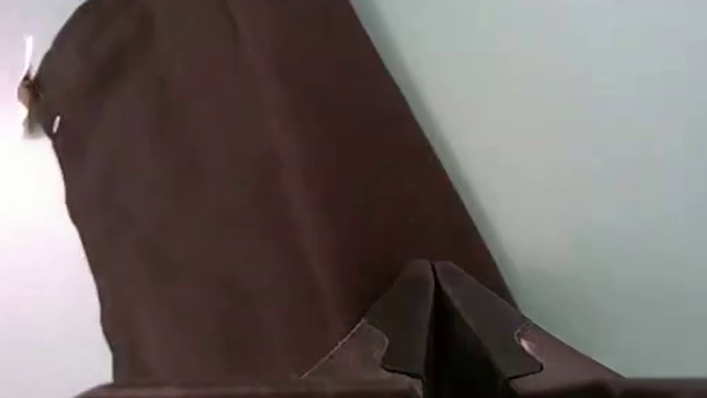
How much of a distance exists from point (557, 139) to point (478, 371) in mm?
92

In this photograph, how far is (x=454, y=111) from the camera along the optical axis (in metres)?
0.15

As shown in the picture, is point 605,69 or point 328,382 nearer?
point 328,382

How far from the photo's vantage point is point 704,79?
11.9 cm

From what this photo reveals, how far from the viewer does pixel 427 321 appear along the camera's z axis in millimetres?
75

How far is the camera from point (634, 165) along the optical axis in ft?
0.41

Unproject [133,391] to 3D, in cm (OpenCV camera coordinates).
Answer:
(-1.7, 1.5, 3.7)

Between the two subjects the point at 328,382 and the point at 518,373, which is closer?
the point at 328,382

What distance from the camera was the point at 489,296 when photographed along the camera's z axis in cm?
8.4

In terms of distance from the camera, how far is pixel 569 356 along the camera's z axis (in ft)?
0.20

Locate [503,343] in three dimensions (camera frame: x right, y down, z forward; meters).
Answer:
(0.021, 0.021, 0.066)

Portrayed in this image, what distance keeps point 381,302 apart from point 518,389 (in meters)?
0.03

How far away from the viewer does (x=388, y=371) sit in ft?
0.20

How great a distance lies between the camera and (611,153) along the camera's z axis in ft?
0.42

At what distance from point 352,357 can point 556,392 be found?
28 millimetres

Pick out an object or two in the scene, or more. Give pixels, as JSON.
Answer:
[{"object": "towel", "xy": [251, 199]}]
